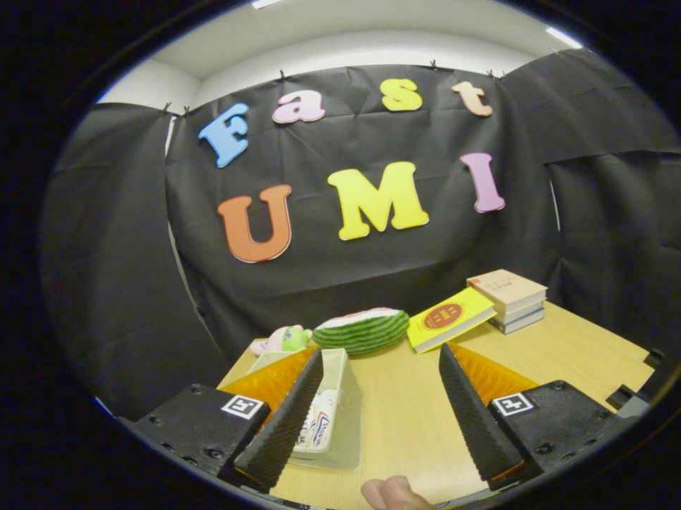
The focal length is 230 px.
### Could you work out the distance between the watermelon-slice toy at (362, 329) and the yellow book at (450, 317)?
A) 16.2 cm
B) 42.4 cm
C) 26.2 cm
C)

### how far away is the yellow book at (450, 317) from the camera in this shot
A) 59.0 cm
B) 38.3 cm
A)

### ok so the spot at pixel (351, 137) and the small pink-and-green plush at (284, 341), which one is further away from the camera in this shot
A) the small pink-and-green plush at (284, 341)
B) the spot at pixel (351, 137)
B)

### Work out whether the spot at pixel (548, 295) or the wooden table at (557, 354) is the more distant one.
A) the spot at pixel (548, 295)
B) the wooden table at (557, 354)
A)

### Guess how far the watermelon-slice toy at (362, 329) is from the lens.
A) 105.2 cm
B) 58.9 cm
B)

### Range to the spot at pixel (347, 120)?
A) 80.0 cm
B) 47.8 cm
A)

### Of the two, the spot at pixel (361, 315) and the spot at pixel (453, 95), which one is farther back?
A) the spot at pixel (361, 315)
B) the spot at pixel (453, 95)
B)

